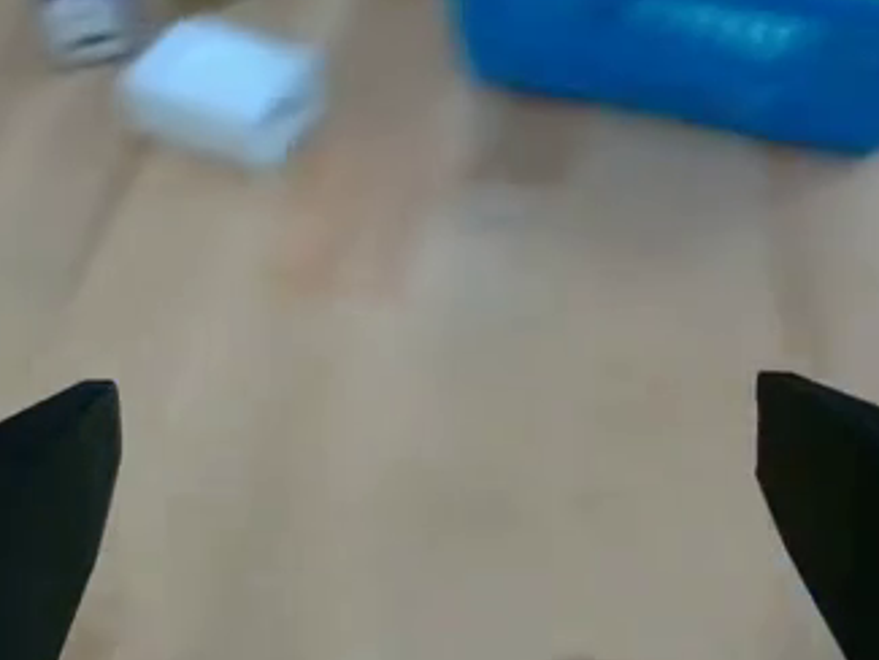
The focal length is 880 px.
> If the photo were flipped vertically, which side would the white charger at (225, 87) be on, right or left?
left
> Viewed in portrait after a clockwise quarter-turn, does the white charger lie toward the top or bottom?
top
